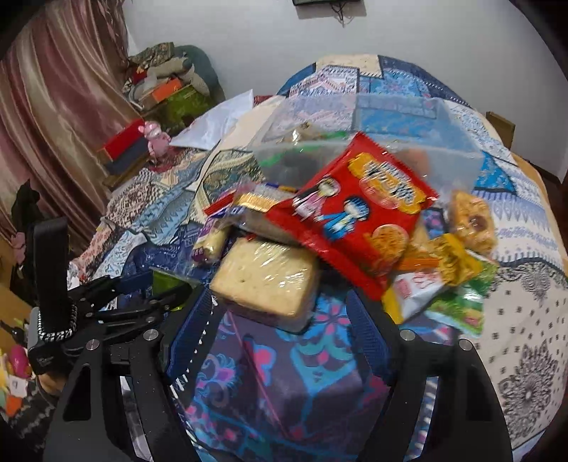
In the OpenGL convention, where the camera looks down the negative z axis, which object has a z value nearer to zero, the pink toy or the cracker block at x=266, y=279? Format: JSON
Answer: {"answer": "the cracker block"}
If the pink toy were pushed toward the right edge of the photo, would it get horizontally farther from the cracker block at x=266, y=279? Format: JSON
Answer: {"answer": "no"}
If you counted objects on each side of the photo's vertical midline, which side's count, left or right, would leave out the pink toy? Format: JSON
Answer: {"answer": "right"}
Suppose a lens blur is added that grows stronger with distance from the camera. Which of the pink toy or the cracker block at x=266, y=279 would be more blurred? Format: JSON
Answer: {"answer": "the pink toy"}
